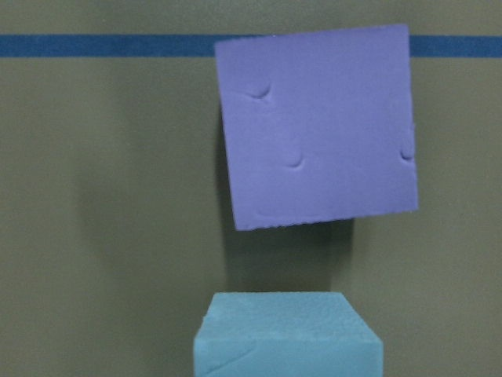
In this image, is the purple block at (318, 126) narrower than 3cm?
No.
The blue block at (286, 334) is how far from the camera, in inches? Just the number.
5
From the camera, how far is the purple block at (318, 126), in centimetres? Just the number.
12
